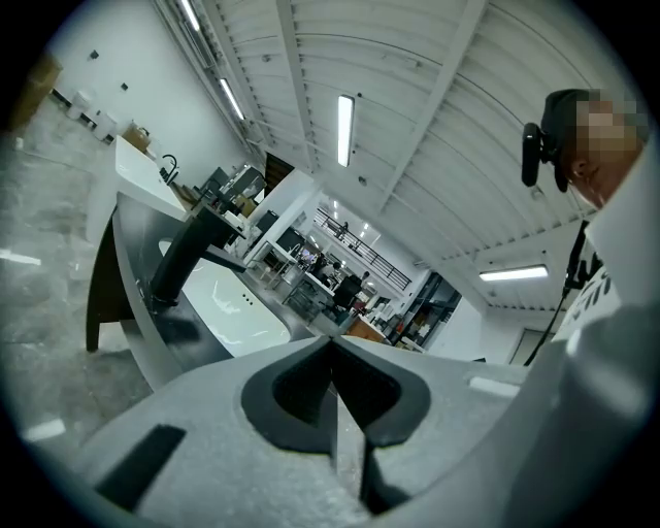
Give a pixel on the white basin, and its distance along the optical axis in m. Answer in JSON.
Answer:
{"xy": [232, 310], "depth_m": 0.448}

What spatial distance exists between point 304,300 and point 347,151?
2772mm

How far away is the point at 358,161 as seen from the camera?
253.3cm

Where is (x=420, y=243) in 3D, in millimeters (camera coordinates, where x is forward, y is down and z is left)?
(3355, -394, -2103)

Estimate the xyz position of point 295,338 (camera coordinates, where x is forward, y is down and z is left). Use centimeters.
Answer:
(46.4, 25.2, 11.3)

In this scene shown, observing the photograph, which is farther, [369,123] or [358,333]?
[358,333]

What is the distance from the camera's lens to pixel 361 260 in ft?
16.71

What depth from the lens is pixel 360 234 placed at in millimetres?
4977

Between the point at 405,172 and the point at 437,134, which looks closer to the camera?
the point at 437,134

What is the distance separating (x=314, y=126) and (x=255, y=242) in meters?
2.71

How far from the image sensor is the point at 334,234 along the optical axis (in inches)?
194.83

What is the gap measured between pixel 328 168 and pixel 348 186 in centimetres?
61.8

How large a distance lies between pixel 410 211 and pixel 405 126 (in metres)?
1.61

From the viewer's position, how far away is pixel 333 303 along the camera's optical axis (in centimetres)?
357.5

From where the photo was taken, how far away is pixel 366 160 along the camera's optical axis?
93.71 inches

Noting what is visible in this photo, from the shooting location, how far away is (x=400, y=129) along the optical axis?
149.9 cm

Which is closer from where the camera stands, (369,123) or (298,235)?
(369,123)

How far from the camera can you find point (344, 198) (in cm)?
352.2
